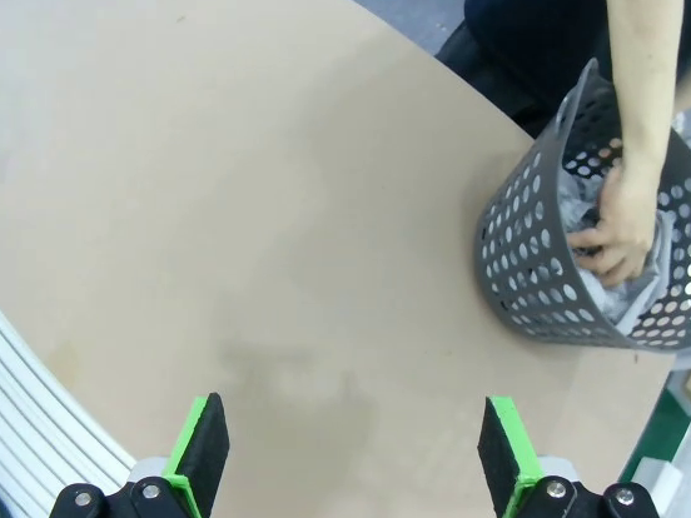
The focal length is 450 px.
closest to cam between the spot at x=684, y=179 and the spot at x=21, y=461? Tell me briefly.
Answer:
Looks like the spot at x=684, y=179.
the depth at the spot at x=84, y=466? Tell me briefly.
Answer:
0.49m or so.
is the camera less than 0.5m away from the spot at x=531, y=187
Answer:
yes
Find the distance between the spot at x=531, y=187 and the spot at x=521, y=332. Tell me briefly.
Answer:
Roughly 0.19m.
Looking at this photo, is the spot at x=10, y=53 or the spot at x=684, y=375 farther from where the picture was taken? Tell me briefly.
Answer:
My answer is the spot at x=684, y=375.
distance from camera to the spot at x=521, y=332? Tell me briefly.
Answer:
The spot at x=521, y=332 sits about 0.46m away.
